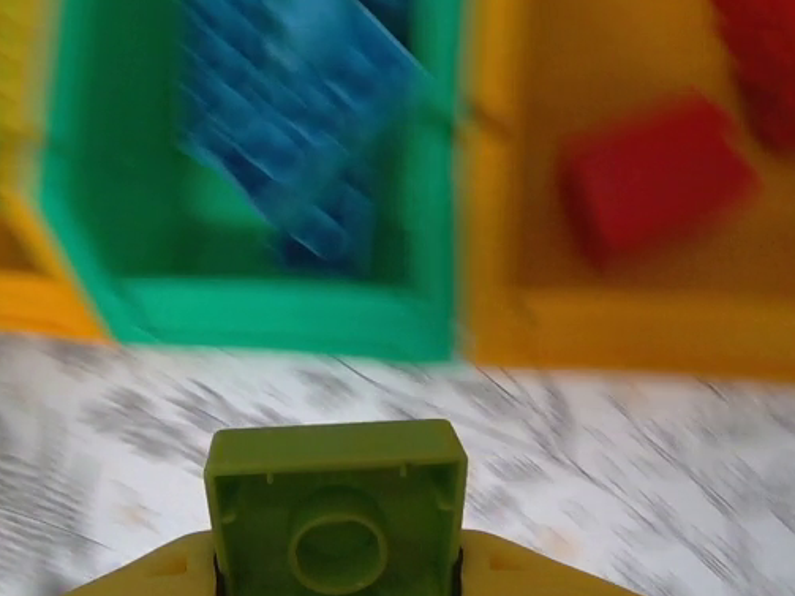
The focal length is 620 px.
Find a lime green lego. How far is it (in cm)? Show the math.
Pixel: (335, 517)
Opposite edges: (218, 565), (454, 565)
Size in the image = 454 − 218 = 236 px
Physical size ≈ 3.1 cm
Distance from the camera = focal length × physical size ÷ size in the image = 620 × 3.1 ÷ 236 = 8.1 cm
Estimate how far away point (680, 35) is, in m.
0.20
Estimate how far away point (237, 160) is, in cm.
18.8
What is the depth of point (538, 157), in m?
0.20
